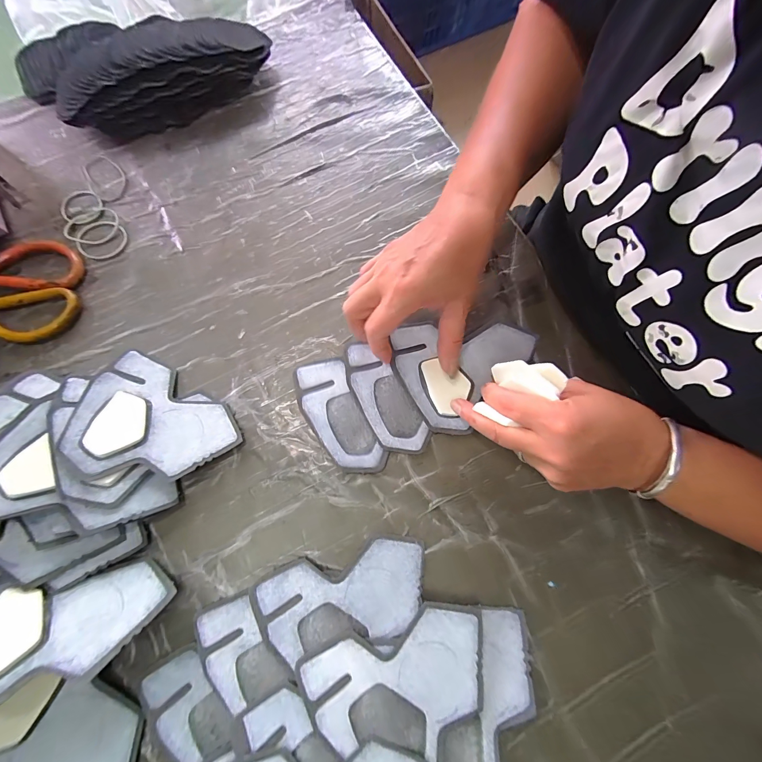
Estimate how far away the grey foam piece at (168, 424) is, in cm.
27.7
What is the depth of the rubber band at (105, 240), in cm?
34.1
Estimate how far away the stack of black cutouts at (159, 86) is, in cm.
37.6
